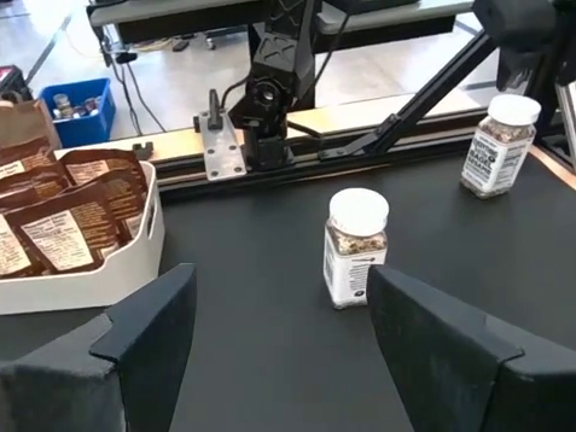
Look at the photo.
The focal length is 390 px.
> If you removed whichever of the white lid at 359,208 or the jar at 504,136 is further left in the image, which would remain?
the jar
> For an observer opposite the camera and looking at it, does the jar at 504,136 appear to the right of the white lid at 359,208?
no
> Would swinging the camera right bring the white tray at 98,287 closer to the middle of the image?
no
